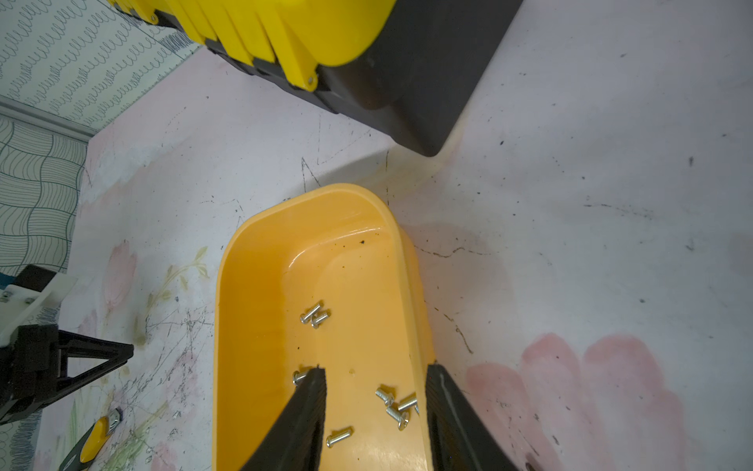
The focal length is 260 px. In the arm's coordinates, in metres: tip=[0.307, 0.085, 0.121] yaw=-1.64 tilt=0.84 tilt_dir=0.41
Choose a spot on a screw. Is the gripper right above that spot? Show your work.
Screw: pixel (341, 435)
Spot straight below the gripper: (412, 360)
Error right in the image ≈ -0.083 m
Error up in the image ≈ -0.068 m
Image right, in the arm's axes = (cos(yaw), sin(yaw)) = (cos(-1.64), sin(-1.64)) = (-0.069, -0.998)
Image up, in the arm's axes = (-sin(yaw), cos(yaw)) = (0.998, -0.069)
Move = error right × image right + error up × image up = -0.083 × (-0.069, -0.998) + (-0.068) × (0.998, -0.069) = (-0.062, 0.088) m
Goal = tip + move = (0.307, 0.085) + (-0.062, 0.088) = (0.245, 0.173) m
Distance to move = √((-0.062)² + 0.088²) = 0.108 m
Lined up (within 0.02 m)? 0.108 ≥ 0.02, so no
